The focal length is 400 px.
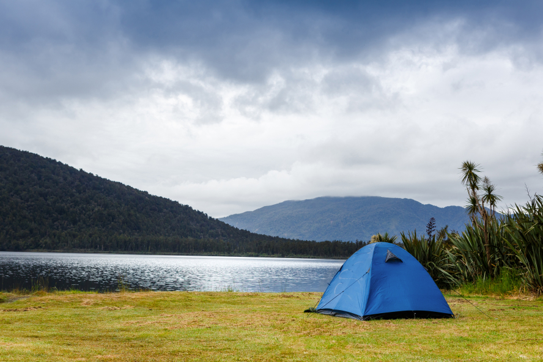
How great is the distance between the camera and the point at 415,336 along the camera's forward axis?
8.36 metres

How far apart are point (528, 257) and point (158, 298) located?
565 inches

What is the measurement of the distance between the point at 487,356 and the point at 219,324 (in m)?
6.37

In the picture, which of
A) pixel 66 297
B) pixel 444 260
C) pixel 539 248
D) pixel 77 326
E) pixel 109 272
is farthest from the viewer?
pixel 109 272

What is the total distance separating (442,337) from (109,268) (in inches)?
2043

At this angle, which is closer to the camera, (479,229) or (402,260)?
(402,260)

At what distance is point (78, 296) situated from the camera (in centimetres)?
1649

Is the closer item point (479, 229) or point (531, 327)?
point (531, 327)

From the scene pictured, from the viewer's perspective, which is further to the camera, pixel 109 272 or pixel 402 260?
pixel 109 272

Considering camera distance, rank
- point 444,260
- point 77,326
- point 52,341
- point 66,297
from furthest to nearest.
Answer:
point 444,260 → point 66,297 → point 77,326 → point 52,341

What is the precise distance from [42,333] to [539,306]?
13746 mm

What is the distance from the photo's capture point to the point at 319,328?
31.5ft

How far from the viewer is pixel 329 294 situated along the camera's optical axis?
1227 cm

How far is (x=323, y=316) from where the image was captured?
37.7 ft

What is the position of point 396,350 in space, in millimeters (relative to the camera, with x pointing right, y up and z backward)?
(2238, -3039, -7108)

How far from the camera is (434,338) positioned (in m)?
8.10

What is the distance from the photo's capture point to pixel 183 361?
253 inches

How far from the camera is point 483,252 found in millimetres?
16698

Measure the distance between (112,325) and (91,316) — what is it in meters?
2.00

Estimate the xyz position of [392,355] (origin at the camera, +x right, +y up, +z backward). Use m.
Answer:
(2.06, -2.96, -6.73)

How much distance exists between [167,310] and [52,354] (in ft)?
23.8

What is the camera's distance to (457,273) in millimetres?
18243

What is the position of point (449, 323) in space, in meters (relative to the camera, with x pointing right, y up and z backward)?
(4.49, -3.59, -10.03)
